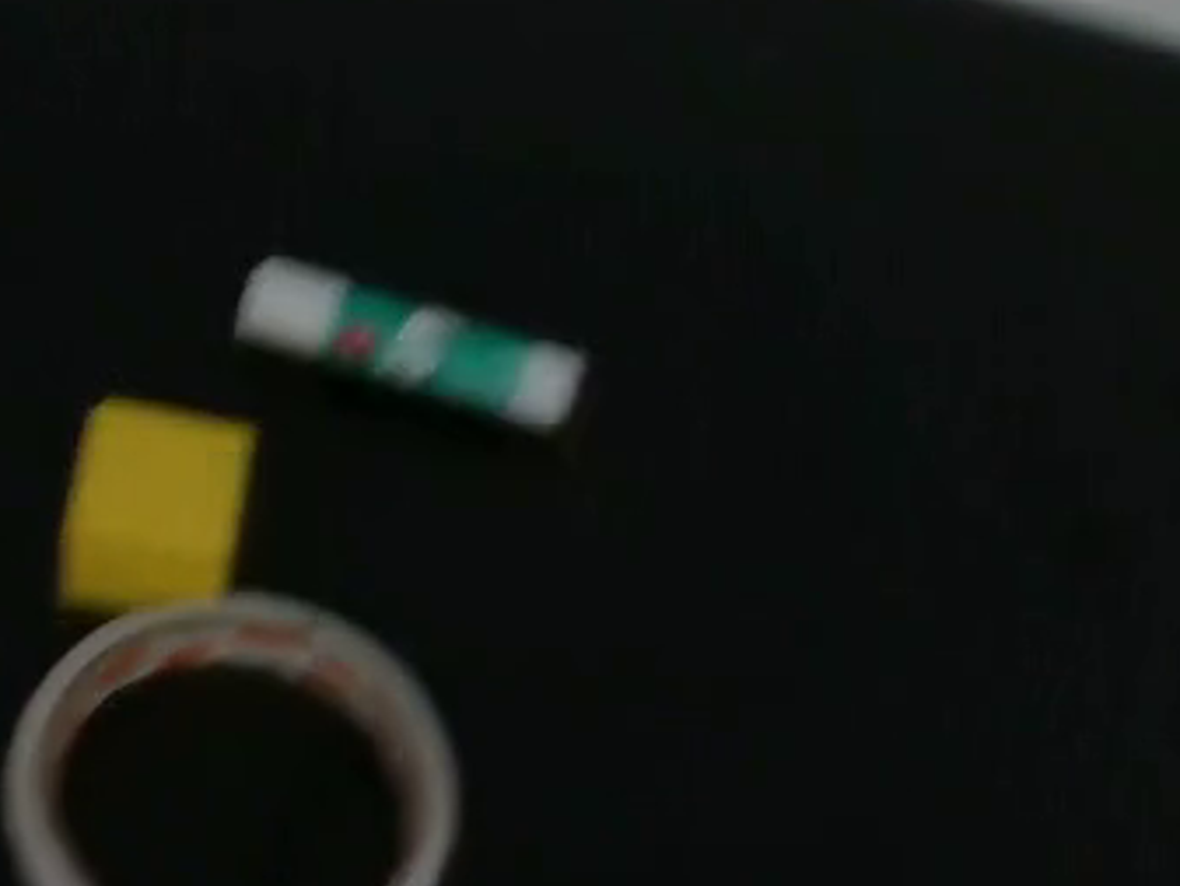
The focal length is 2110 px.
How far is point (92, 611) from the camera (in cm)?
50.6
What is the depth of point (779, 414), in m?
0.589
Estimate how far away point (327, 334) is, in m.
0.556
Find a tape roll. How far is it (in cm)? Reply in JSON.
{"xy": [250, 628], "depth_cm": 49.7}
